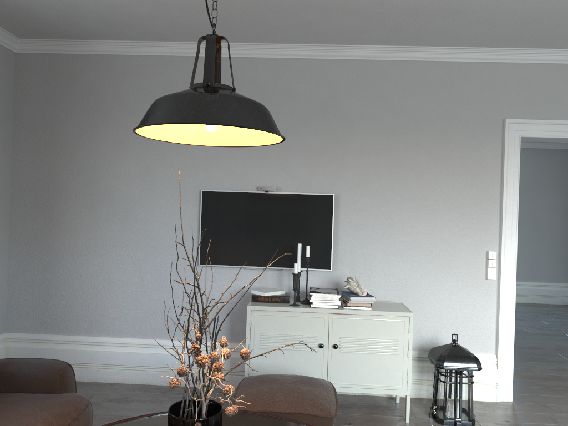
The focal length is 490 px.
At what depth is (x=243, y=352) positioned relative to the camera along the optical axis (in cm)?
154

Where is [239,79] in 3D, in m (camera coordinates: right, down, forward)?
(-0.36, -1.05, 3.96)

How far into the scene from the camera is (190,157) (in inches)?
156

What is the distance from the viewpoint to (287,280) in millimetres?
3934

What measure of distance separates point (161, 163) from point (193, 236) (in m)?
0.64

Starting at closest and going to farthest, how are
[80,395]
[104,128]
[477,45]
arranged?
[80,395]
[477,45]
[104,128]

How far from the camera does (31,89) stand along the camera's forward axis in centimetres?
403

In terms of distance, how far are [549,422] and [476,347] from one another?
680 mm

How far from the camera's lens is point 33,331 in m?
4.02

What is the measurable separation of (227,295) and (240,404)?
4.70ft

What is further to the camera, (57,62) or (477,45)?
(57,62)

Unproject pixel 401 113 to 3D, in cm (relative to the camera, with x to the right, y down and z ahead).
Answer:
(93, -76, 390)

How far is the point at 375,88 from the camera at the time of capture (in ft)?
12.8

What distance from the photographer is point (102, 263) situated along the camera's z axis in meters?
4.00

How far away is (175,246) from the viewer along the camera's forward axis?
157 inches

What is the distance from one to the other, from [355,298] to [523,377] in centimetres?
213

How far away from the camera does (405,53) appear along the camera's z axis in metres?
3.87

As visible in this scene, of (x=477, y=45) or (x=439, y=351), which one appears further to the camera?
(x=477, y=45)

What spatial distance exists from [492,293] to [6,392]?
11.1 ft

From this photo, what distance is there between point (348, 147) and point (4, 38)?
2823 millimetres

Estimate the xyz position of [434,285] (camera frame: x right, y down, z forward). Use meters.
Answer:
(1.18, 0.60, 3.88)

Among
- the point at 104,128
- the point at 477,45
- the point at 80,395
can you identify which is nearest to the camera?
the point at 80,395

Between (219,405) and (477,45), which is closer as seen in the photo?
(219,405)
